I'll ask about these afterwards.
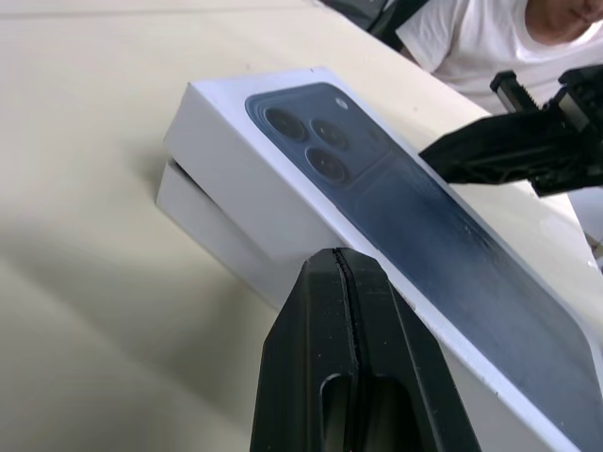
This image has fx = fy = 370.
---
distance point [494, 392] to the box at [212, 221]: 0.094 meters.
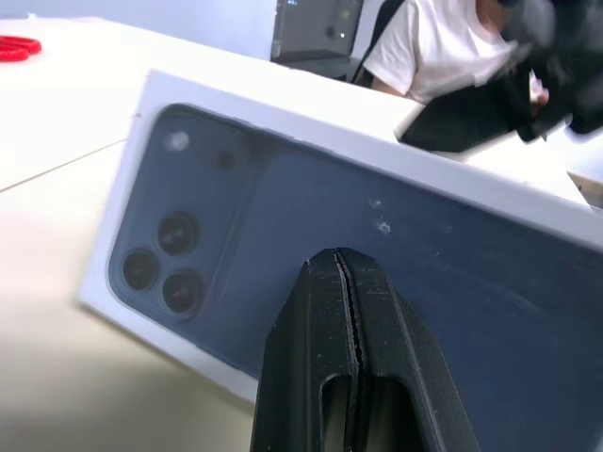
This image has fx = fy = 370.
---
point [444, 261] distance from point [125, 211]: 0.106 meters.
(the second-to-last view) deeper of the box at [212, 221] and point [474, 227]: Point [474, 227].
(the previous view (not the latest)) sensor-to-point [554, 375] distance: 0.116 meters.
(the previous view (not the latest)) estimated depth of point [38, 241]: 0.106 meters.
